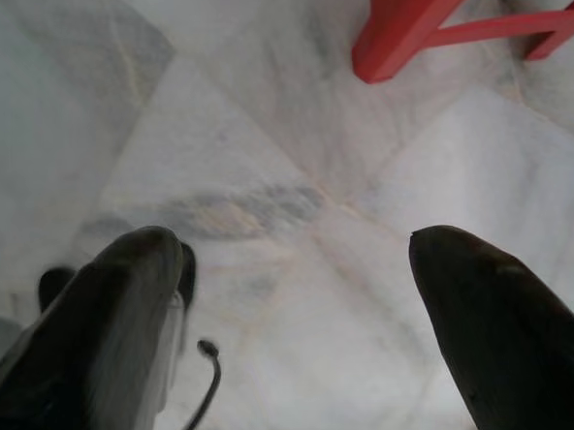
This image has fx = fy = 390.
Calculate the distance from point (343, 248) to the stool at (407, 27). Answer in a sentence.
It's about 337 mm.
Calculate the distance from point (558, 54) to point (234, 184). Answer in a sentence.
It's about 595 mm.
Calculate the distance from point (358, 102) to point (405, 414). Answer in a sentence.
It's about 536 mm.
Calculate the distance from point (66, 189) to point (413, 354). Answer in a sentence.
It's about 636 mm.
